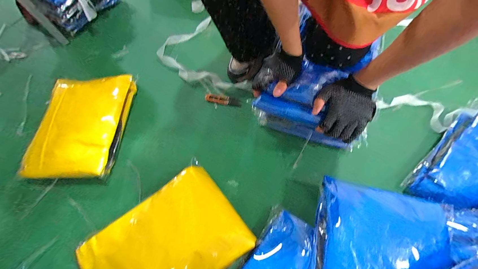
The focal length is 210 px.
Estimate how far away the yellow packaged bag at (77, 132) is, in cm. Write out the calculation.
Edge pixels: (18, 174), (132, 76)
True size ≈ 44.7 cm
Size in the image = √((132 − 18)² + (174 − 76)²) = 150 px
Distance = focal length × true size / size in the image = 210 × 44.7 / 150 = 62.6 cm
